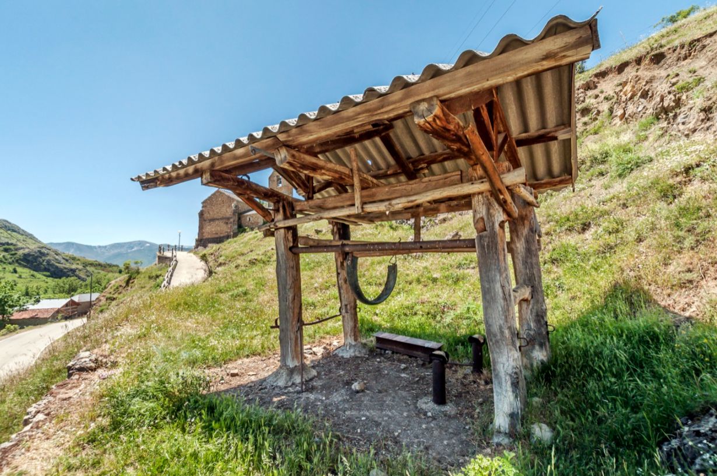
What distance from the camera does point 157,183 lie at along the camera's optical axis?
4359 millimetres

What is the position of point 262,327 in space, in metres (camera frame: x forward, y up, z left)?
(7.74, -2.32, 2.49)

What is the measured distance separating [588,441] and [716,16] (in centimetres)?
1990

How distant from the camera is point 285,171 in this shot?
4.66 meters

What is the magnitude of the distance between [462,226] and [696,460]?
11.0m

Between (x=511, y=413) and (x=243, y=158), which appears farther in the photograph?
(x=243, y=158)

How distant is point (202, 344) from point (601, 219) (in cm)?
1098

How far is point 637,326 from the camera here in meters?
3.83

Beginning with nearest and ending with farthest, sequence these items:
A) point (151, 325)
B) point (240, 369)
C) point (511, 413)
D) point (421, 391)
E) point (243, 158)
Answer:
point (511, 413)
point (243, 158)
point (421, 391)
point (240, 369)
point (151, 325)

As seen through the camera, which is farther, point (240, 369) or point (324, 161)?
point (240, 369)

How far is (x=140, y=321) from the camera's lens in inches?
312

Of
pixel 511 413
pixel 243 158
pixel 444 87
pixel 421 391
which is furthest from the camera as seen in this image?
pixel 421 391

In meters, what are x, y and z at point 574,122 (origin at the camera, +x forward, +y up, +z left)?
(3.52, 1.36, -2.54)

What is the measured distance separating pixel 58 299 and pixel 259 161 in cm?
6903

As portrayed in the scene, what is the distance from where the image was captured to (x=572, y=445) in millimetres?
2709

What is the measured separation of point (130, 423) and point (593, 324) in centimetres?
632

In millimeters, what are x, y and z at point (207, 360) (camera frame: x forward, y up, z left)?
(5824, -2379, 2923)

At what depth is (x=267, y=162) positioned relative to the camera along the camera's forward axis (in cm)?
406

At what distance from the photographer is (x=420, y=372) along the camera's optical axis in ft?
16.6

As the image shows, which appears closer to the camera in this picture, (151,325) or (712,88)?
(151,325)

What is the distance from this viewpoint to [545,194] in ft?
41.7

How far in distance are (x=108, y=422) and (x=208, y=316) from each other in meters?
5.39

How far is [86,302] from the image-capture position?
4484 cm
